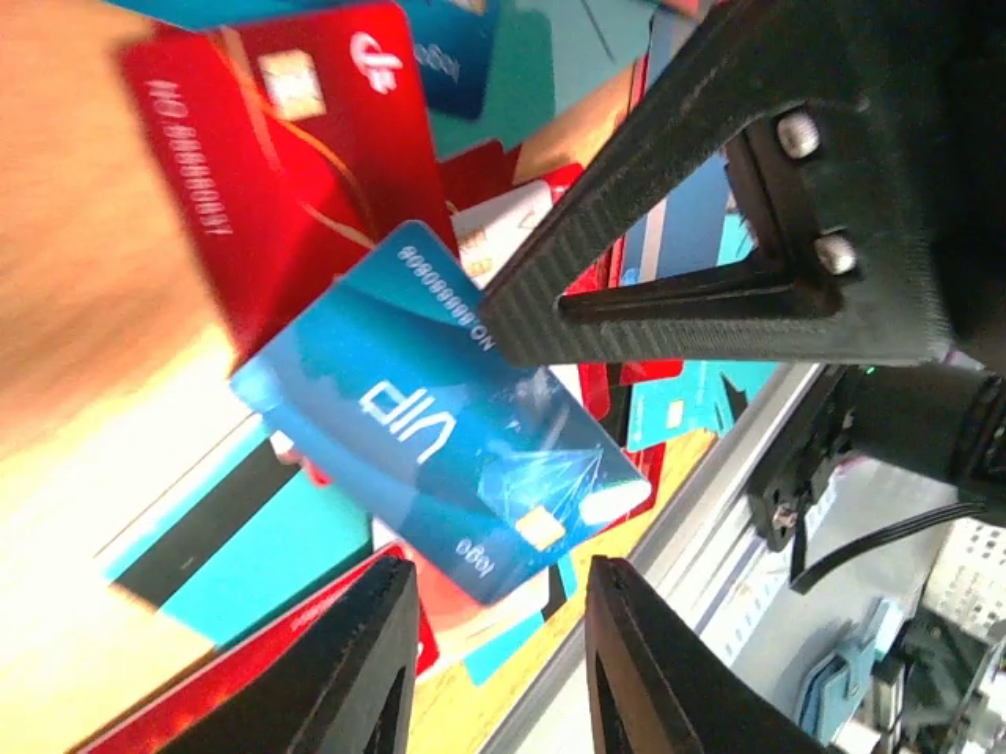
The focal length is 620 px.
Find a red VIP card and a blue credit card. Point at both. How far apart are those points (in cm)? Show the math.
Red VIP card: pixel (288, 129), depth: about 11.6 cm
Blue credit card: pixel (466, 448), depth: about 13.8 cm
Difference across the image: about 7.1 cm
Depth difference = 13.8 - 11.6 = 2.2 cm
Distance = sqrt(difference across the image^2 + depth difference^2) = sqrt(7.1^2 + 2.2^2) = 7.4 cm
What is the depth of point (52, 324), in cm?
10.3
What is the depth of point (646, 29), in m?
0.17
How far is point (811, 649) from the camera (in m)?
0.48
